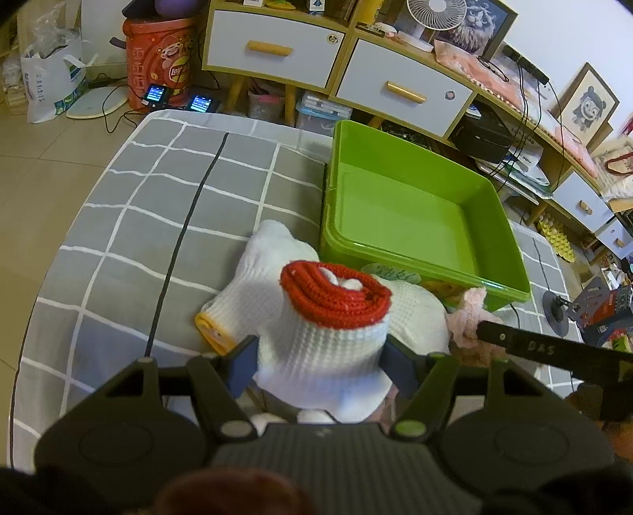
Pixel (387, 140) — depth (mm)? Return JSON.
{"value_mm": 359}

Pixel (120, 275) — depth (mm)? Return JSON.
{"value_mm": 212}

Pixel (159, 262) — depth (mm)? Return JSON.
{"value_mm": 234}

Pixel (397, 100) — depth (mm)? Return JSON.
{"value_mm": 741}

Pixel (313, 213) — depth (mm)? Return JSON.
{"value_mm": 323}

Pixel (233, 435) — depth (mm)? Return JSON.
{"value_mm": 56}

